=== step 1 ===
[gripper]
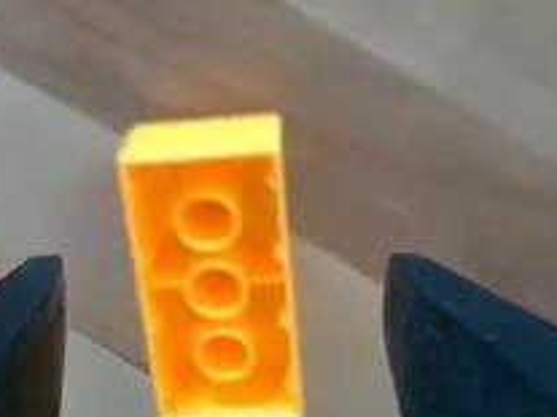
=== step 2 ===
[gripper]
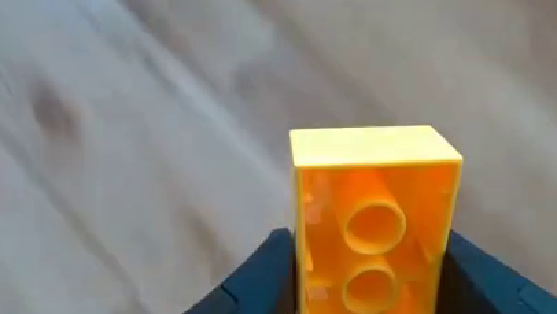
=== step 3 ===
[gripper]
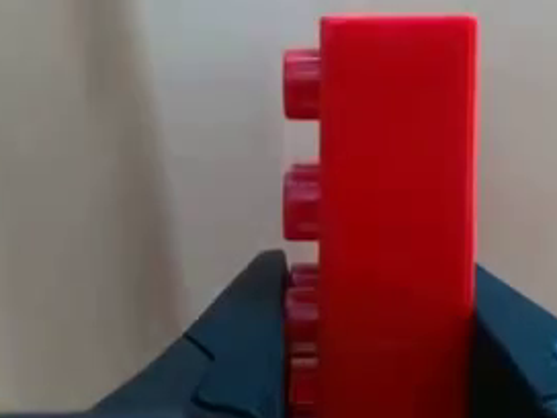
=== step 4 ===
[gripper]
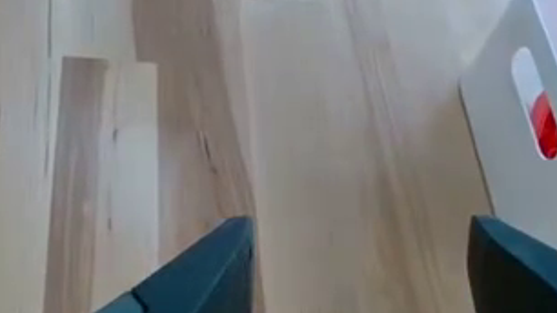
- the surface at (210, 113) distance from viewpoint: 29 cm
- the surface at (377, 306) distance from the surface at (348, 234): 4 cm
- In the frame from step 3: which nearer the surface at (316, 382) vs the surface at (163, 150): The surface at (316, 382)
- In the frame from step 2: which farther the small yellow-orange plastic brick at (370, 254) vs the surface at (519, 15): The surface at (519, 15)
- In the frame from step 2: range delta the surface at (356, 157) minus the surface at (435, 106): -11 cm
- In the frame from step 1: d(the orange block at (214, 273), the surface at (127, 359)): 5 cm
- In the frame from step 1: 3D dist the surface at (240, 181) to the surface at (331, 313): 5 cm
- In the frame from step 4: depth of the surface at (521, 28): 28 cm
